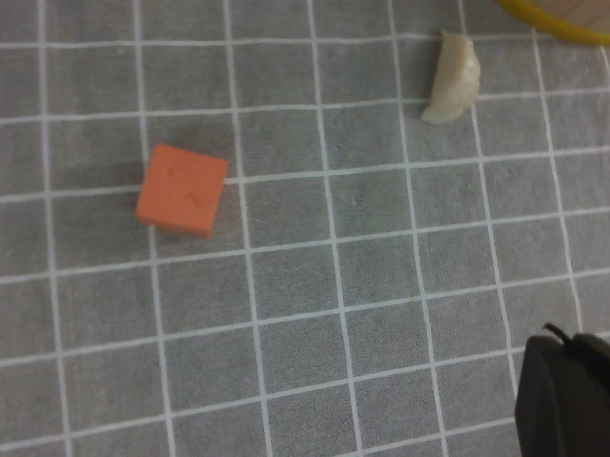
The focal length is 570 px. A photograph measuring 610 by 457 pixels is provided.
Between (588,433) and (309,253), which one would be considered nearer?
(588,433)

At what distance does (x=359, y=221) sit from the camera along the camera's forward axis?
0.329 m

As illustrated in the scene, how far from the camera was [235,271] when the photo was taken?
1.037ft

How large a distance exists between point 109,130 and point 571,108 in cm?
27.9

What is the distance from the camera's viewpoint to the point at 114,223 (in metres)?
0.309

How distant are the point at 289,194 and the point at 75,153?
4.48 inches

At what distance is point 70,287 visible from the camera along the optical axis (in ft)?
0.993

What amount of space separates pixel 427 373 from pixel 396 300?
0.046 meters

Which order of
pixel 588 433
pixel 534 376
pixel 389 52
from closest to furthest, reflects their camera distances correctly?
pixel 588 433, pixel 534 376, pixel 389 52

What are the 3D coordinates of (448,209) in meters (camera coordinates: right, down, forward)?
(0.086, -0.012, 0.339)

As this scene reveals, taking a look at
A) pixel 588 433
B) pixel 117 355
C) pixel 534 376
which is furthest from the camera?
pixel 117 355

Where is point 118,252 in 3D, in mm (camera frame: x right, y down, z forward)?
(-97, 13, 308)

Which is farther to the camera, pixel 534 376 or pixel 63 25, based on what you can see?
pixel 63 25

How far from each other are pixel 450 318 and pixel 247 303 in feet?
0.388

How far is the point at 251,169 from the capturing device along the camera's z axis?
1.062 feet

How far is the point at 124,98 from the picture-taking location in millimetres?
317

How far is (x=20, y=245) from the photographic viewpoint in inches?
11.86

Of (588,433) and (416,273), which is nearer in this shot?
(588,433)

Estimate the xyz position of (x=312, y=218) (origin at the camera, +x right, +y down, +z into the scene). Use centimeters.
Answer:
(0.5, -0.6, 32.6)

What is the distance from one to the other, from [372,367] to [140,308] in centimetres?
13.0

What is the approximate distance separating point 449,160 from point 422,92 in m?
0.045

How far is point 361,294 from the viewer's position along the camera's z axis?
325 mm

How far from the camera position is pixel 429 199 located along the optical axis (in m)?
0.337
